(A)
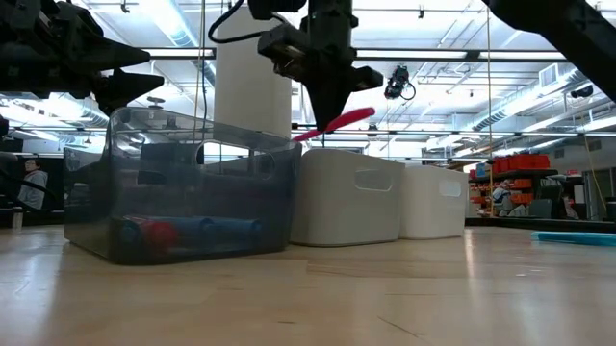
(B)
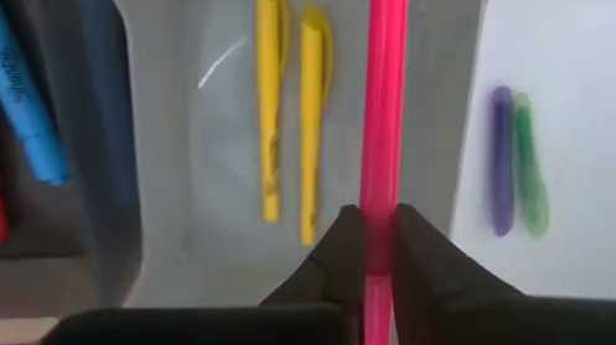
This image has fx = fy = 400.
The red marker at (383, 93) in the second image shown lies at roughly 0.09 m from the camera.
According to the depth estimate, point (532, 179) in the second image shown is 0.23 m from the camera.
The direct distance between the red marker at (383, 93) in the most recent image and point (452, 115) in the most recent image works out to 0.08 m.
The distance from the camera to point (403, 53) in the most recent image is 0.09 m.
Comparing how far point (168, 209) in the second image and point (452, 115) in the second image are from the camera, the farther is point (168, 209) in the second image.
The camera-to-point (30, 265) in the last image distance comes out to 0.26 m.
